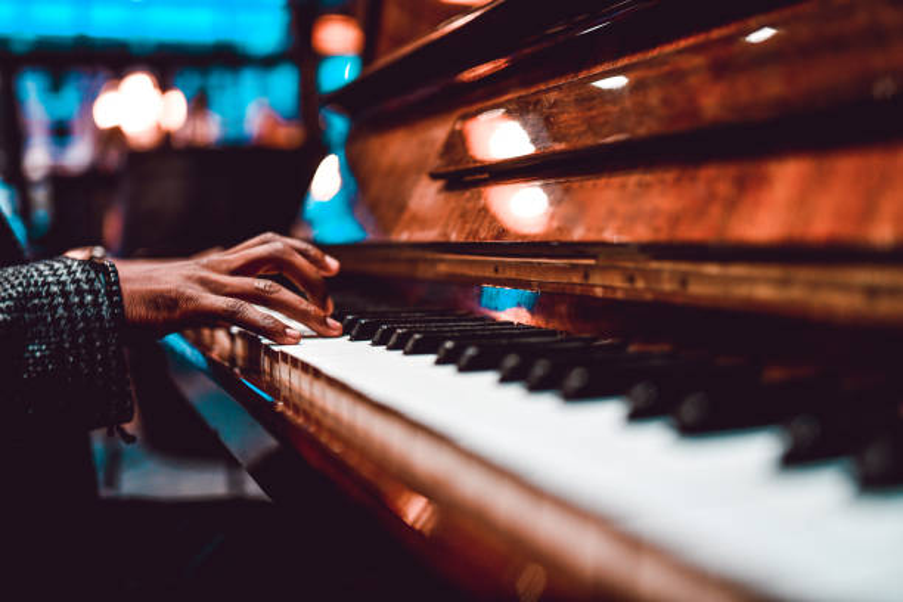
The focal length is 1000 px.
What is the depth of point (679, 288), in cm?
54.4
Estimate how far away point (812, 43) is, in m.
0.54
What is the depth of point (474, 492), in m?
0.45
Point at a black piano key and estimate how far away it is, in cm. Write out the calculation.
Position in the image: (750, 405)
Opposite edges: (672, 416), (838, 390)
Apparent size = sqrt((838 - 672)^2 + (416 - 390)^2) = 168 px
Real size ≈ 7.5 cm
Depth = focal length * real size / apparent size = 1000 * 7.5 / 168 = 44.6 cm
